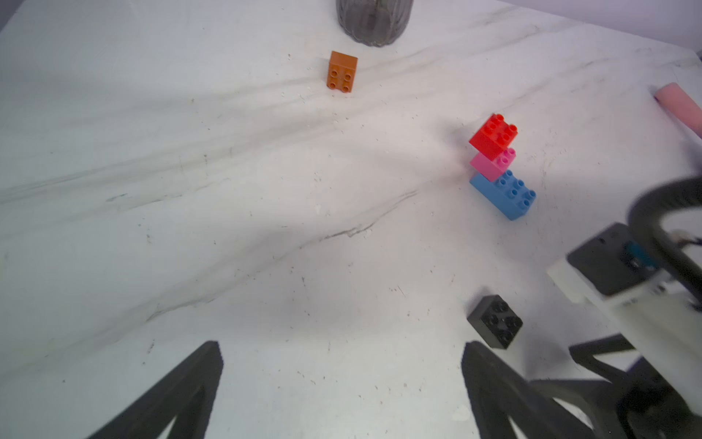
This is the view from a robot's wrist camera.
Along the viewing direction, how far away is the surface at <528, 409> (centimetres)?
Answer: Looks like 6.5 cm.
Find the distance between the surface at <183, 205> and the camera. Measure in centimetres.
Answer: The depth is 22.7 cm.
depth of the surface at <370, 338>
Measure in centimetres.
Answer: 21.4 cm.
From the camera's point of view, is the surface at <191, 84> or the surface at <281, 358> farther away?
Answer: The surface at <191, 84> lies farther out.
